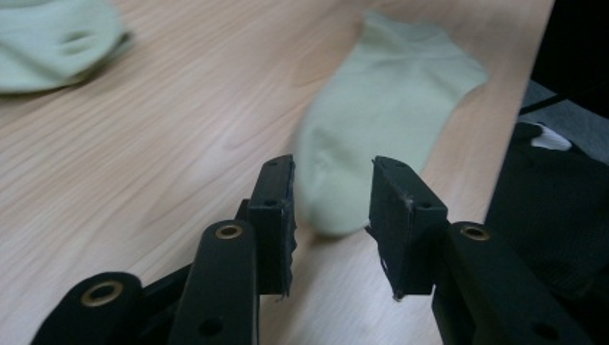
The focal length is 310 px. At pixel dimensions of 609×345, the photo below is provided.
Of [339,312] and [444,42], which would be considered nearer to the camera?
[339,312]

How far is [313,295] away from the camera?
4.90 inches

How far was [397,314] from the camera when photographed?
12.7cm

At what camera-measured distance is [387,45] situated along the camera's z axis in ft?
0.731

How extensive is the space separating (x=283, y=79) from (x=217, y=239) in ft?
0.447

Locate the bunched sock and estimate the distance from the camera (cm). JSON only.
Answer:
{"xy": [58, 46], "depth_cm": 15.0}

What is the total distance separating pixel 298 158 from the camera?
15.1cm

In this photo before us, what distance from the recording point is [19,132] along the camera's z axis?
0.134 metres

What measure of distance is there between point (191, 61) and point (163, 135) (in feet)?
0.180

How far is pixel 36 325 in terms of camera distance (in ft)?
0.335

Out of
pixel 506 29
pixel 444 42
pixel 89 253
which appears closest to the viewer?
pixel 89 253

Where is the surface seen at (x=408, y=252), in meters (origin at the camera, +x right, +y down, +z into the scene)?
(0.025, 0.019, 0.076)

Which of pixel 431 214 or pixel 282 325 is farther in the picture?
pixel 282 325

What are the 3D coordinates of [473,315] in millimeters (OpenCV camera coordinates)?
(31, 26, 56)

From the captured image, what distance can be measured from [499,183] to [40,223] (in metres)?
0.247

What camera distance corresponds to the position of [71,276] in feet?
0.364

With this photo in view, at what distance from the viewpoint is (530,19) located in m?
0.299

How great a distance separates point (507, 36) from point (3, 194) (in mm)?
355
